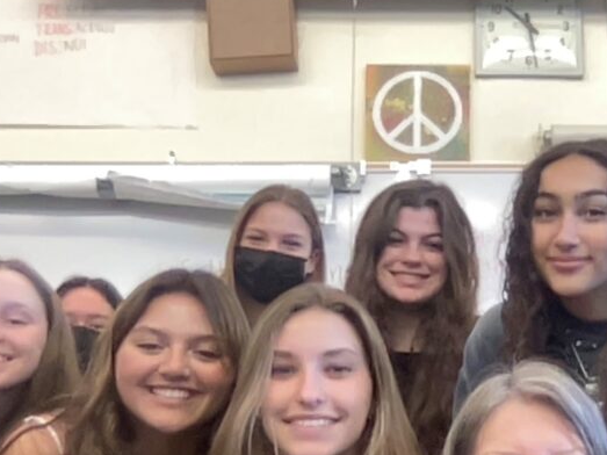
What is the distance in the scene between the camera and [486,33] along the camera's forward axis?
11.6 feet

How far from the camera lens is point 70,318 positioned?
284 cm

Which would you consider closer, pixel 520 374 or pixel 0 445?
pixel 520 374

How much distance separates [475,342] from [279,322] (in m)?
0.54

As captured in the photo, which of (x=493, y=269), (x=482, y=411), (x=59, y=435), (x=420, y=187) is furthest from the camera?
(x=493, y=269)

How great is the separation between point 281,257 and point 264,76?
4.13 ft

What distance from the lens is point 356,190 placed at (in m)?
3.37

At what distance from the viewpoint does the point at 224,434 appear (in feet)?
6.10

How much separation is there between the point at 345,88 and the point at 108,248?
85 centimetres

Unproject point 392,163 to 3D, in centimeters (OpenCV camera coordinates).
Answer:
(26, -19, 340)

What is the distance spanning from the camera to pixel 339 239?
3.35m

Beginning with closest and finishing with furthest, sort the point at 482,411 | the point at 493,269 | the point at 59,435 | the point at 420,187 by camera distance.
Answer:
the point at 482,411 → the point at 59,435 → the point at 420,187 → the point at 493,269

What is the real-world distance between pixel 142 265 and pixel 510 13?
1339 millimetres

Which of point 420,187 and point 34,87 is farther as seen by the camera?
point 34,87

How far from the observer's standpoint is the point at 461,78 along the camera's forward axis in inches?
138

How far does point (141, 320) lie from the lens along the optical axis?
6.72ft

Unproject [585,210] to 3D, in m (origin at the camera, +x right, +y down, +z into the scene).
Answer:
(0.54, -0.03, 2.16)

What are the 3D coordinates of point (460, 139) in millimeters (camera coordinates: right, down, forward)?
(469, -263, 3453)

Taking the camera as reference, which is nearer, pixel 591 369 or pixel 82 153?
pixel 591 369

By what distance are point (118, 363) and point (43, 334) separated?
24 centimetres

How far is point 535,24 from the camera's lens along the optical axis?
138 inches

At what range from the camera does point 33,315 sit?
218cm

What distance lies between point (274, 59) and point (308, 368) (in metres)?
1.85
